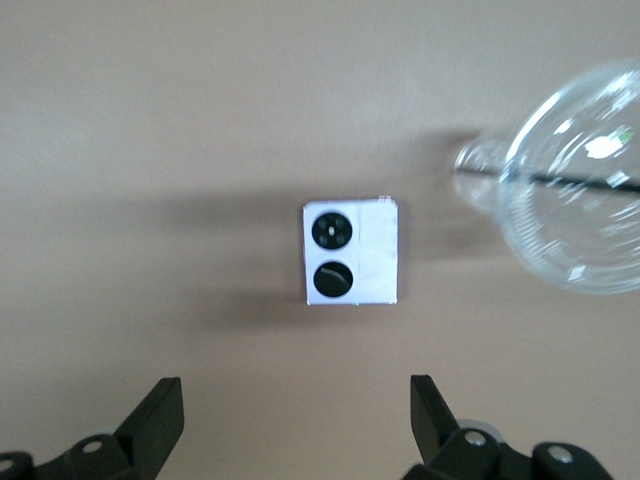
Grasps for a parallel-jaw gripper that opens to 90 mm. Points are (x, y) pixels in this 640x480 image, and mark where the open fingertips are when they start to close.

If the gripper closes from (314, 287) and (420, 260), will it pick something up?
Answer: No

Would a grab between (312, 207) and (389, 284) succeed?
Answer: No

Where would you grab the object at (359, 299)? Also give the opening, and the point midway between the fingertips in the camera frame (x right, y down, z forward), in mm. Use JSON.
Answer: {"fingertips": [[295, 253], [405, 251]], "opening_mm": 90, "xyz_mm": [23, 9, 316]}

